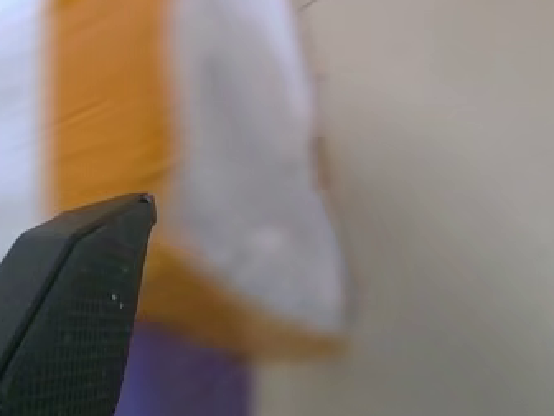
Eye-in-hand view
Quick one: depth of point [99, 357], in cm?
Roughly 8 cm from the viewpoint.
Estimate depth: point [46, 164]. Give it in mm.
Roughly 158 mm.
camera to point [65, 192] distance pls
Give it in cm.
Estimated at 15 cm.
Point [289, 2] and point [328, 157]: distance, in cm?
About 9 cm, straight-line.
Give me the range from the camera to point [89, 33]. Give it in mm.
About 168 mm from the camera.
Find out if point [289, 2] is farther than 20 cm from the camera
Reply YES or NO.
YES
